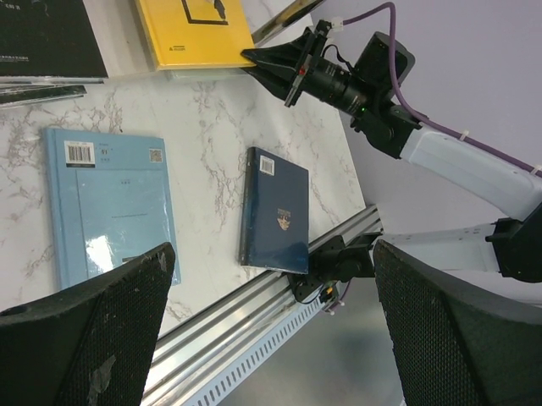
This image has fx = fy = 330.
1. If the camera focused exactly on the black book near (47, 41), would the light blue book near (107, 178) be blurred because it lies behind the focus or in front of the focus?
behind the focus
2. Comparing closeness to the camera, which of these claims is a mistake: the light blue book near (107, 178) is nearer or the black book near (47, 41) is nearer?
the light blue book is nearer
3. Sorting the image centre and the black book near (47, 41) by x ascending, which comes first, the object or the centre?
the object
